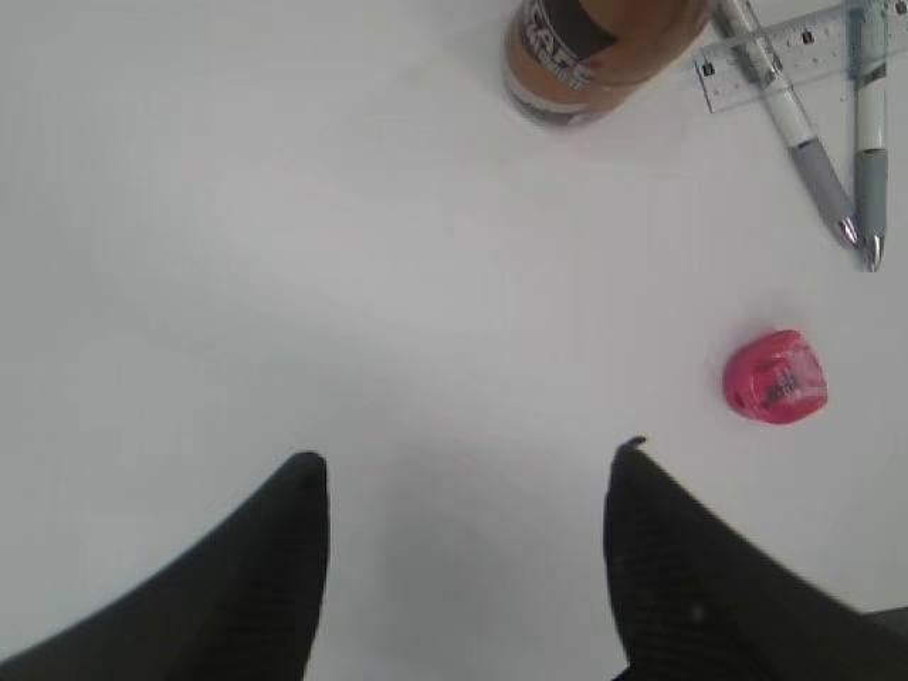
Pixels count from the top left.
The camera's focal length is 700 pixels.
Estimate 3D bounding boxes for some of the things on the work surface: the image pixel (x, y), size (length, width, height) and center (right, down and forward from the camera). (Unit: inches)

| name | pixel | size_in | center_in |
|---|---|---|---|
| red round object | [778, 378] | [1.6, 1.5, 0.7] | [5.5, 0.7, 12.4] |

